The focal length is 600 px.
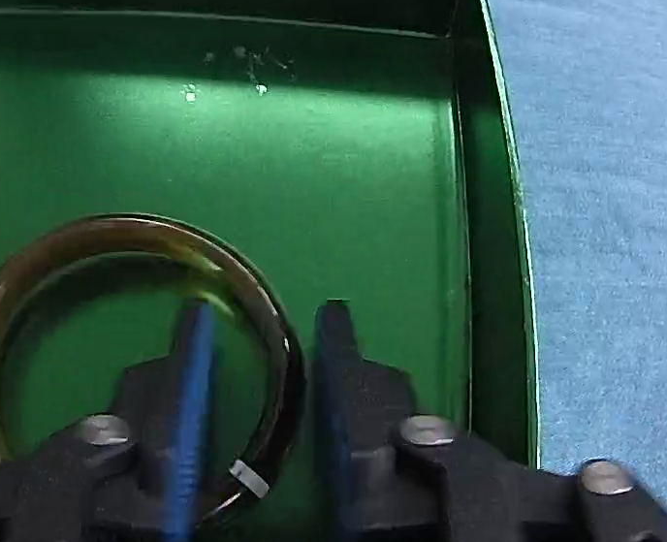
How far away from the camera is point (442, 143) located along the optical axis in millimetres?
169

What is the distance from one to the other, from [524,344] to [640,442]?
0.057 metres

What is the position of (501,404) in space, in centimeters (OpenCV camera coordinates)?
(3.3, 2.7, 11.3)

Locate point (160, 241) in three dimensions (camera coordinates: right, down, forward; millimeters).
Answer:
(-41, -6, 137)

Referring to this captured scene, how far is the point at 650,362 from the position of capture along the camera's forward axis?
141 mm

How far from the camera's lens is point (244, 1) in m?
0.181

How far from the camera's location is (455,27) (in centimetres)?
17.6

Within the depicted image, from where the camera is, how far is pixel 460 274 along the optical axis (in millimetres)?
147

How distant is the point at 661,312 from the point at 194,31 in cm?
16.9

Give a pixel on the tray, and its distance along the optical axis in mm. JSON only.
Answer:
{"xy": [482, 79], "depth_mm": 148}

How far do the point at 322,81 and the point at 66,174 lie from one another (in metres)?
0.082

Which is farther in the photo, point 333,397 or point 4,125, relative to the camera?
point 4,125

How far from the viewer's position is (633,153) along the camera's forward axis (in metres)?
0.175

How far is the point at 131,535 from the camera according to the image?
68mm

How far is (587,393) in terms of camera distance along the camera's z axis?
0.137m

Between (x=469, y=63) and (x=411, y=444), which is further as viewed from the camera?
(x=469, y=63)

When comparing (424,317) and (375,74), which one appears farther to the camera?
(375,74)

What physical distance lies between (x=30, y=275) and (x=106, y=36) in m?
0.096
